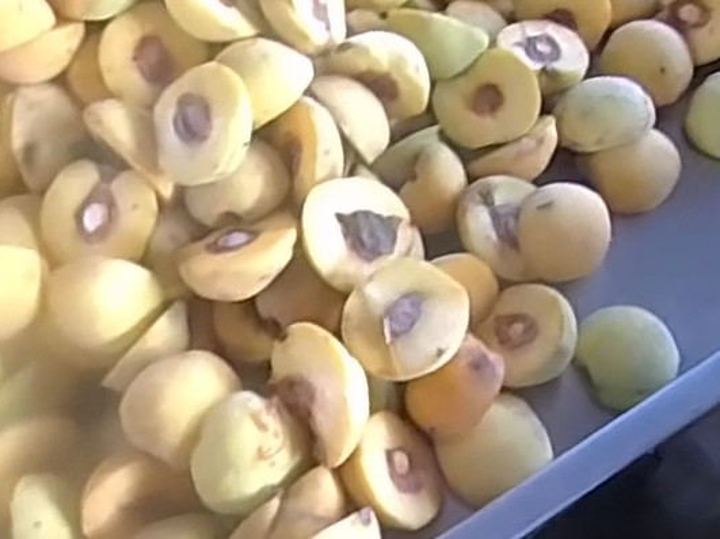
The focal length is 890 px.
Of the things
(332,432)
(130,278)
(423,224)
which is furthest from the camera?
(423,224)

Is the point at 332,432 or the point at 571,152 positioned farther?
the point at 571,152

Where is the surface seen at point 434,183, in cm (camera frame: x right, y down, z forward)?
(4.3, -5.0, 51.5)

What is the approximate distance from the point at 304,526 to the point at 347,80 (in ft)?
0.81

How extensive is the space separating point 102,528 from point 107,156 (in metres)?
0.20

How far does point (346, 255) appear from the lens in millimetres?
474

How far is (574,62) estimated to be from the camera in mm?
563

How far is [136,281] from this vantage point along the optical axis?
474mm

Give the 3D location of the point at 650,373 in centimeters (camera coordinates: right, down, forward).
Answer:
(15.8, 5.6, 48.0)

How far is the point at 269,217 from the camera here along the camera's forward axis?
49.3 cm

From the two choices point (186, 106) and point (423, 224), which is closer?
point (186, 106)

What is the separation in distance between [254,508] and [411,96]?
0.812 ft

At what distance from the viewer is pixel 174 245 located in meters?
0.49

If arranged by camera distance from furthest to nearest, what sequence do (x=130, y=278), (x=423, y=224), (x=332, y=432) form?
(x=423, y=224) → (x=130, y=278) → (x=332, y=432)

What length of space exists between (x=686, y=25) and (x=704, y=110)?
64 millimetres

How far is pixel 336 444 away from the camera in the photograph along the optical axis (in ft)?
1.41

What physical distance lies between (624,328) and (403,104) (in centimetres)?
18.1

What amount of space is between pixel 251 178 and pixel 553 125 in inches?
7.46

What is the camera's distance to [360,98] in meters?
0.51

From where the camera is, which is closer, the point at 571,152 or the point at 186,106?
the point at 186,106

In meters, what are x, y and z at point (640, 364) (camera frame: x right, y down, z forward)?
(0.152, 0.052, 0.479)

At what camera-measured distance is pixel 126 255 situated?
1.584ft

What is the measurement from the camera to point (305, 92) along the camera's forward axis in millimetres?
494
